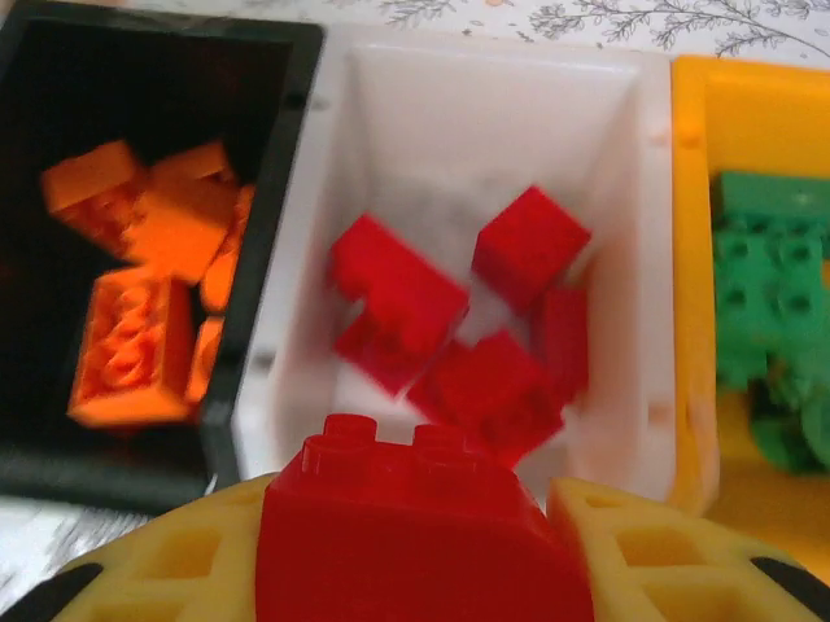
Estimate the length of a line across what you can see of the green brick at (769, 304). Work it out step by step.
Actual size ≈ 3.6 cm
Opposite edges: (769, 236), (769, 353)
Apparent size = 353 - 236 = 117 px
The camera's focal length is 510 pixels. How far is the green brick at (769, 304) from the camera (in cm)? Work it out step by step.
Depth = focal length · actual size / apparent size = 510 · 3.6 / 117 = 15.7 cm
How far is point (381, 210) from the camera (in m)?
0.243
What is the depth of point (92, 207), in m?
0.198
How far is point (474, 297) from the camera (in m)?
0.228
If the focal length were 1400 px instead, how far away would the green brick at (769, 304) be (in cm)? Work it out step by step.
Depth = focal length · actual size / apparent size = 1400 · 3.6 / 117 = 43.1 cm
